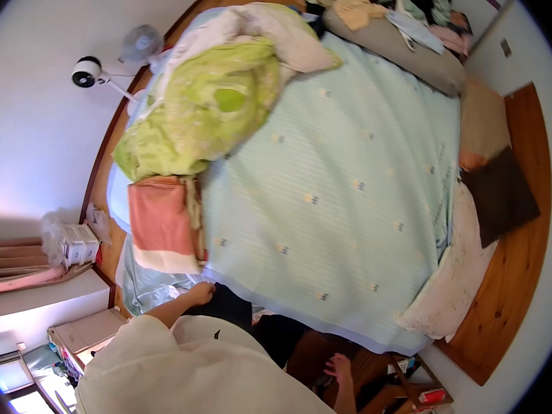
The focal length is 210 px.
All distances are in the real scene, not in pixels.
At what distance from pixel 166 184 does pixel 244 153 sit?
0.33 metres

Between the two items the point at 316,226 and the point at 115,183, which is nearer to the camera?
the point at 316,226

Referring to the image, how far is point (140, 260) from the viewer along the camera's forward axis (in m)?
0.79

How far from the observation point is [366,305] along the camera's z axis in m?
0.73

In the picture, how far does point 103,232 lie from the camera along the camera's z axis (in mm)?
1468

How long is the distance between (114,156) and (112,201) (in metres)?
0.27

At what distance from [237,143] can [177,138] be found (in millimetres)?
237

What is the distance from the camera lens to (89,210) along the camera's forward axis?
150.6cm

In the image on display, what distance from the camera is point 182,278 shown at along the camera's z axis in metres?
1.30

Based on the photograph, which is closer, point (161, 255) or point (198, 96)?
point (198, 96)

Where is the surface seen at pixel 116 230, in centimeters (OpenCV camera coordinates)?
(-140.3, 22.1, 147.5)

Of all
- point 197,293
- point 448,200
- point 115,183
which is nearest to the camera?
point 197,293

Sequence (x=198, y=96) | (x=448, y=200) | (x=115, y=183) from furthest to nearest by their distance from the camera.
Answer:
(x=115, y=183), (x=448, y=200), (x=198, y=96)

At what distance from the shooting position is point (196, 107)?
24.66 inches

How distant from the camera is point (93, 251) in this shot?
146.4cm

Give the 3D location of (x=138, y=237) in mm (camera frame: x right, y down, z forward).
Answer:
(-591, 136, 770)

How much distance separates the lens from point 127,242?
1.45m

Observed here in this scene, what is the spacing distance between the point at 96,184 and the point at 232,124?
6.469 feet

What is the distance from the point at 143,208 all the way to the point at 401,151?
107.2 cm

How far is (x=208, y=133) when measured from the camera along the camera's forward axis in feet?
2.14

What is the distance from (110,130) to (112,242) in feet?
3.69

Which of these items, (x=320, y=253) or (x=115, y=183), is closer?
(x=320, y=253)

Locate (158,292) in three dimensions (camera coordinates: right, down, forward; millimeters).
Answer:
(-898, 677, 1367)
